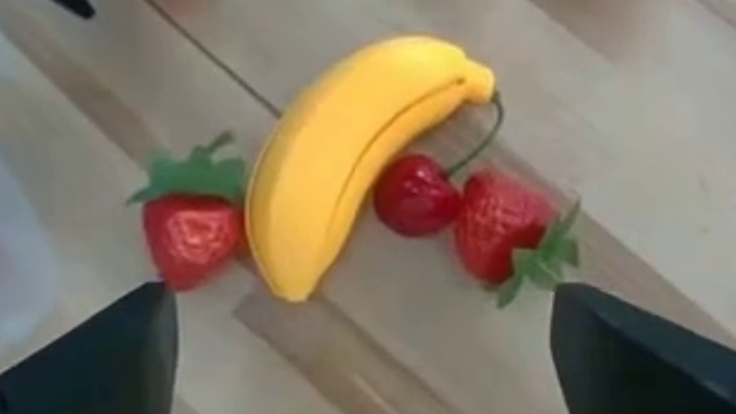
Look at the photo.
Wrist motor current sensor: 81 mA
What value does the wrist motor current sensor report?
The wrist motor current sensor reports 81 mA.
How far away does the spot at pixel <372, 238> sit from the point where this was shot? No need to be exact.
The estimated depth of the spot at pixel <372, 238> from the camera is 251 mm.
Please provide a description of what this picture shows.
The picture shows a yellow banana, a red cherry and two red strawberries with green leaves, all of which may be artificial, lying on a wood-patterned surface.
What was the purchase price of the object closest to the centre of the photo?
The photo cannot show this.
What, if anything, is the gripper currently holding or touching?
Nothing that is visible.
